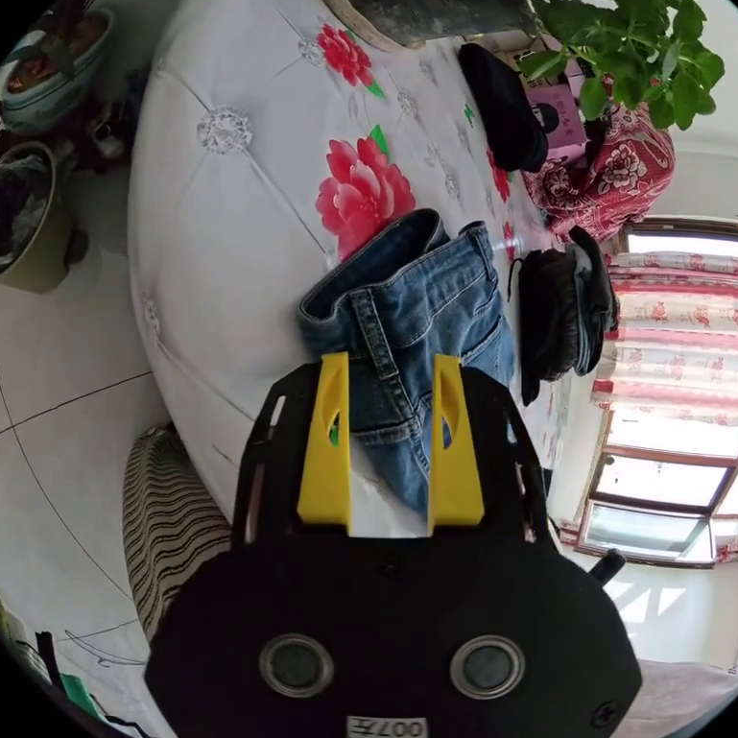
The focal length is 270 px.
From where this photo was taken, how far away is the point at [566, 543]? Maybe 84.4 in.
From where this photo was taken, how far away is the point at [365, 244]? Maybe 8.6 in.
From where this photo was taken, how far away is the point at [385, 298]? Maybe 7.3 in.
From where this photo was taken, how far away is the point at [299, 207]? Maybe 6.6 in.
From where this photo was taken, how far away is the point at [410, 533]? Maybe 11.9 in.
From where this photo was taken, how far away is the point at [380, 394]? Maybe 8.0 in.
